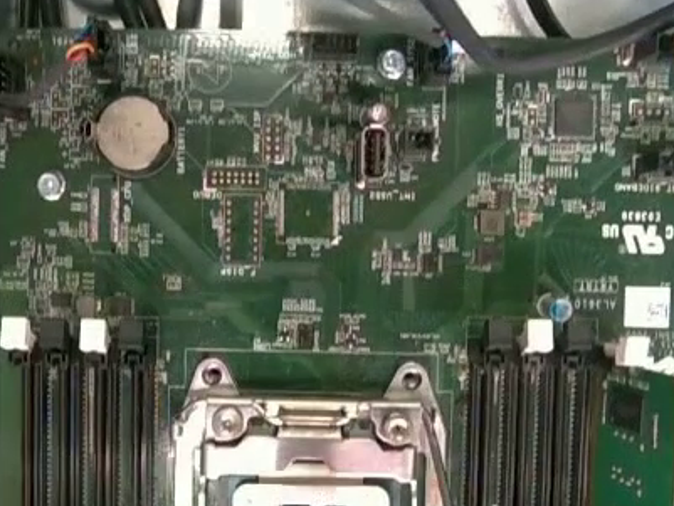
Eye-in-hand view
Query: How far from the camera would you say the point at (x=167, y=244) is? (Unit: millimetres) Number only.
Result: 184
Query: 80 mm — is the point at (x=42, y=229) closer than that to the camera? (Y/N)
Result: N.
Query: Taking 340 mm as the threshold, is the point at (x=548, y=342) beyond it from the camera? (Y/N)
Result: N.
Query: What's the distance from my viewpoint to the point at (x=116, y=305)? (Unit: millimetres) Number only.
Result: 182
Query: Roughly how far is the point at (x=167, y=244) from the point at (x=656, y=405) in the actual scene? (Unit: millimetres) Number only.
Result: 132
